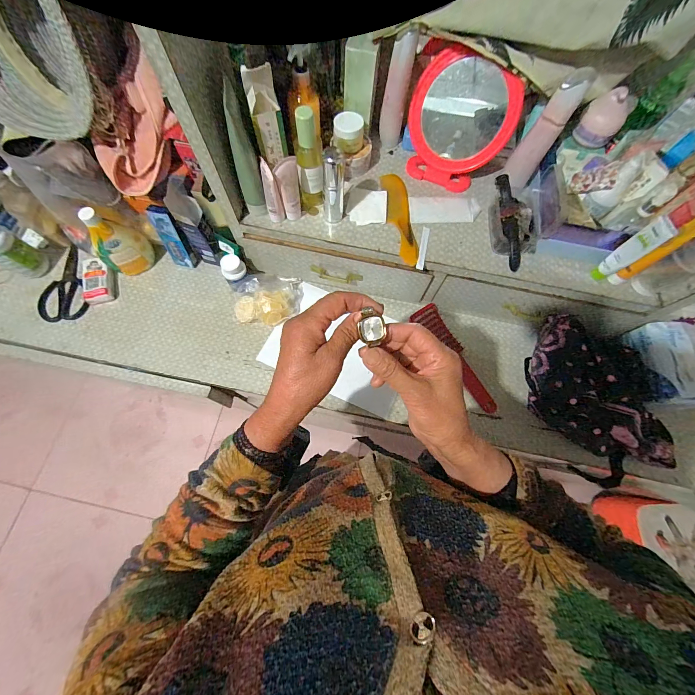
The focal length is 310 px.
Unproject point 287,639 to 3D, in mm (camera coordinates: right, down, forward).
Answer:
(-32, 157, 165)

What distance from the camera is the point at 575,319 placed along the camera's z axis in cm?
57.2

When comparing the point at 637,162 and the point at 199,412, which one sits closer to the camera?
the point at 637,162

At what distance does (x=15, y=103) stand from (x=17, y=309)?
0.388 meters

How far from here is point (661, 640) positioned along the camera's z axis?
169 mm

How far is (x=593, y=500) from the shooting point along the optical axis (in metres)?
1.082

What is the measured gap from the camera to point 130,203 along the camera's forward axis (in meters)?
0.632

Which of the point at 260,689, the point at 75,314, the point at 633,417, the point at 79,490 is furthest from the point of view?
the point at 79,490

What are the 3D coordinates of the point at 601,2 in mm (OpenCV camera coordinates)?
(329, -448, 399)

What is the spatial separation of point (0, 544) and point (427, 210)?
1743 millimetres

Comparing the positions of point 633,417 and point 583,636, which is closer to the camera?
point 583,636

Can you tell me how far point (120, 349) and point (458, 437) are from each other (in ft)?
2.261

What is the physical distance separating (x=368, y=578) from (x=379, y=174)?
2.098 ft

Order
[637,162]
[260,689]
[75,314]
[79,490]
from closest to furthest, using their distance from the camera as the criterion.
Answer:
[260,689]
[637,162]
[75,314]
[79,490]

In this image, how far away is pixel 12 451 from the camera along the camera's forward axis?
118.8 centimetres

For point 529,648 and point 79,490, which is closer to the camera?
point 529,648

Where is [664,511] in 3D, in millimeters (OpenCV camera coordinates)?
(1029, 533, 999)

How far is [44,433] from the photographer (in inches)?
48.11

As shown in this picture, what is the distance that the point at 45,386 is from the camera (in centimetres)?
126.4

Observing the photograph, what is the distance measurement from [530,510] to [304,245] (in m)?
0.512

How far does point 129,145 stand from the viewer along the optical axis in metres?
0.549

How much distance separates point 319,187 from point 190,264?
36.1 cm

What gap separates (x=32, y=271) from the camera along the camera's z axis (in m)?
0.655
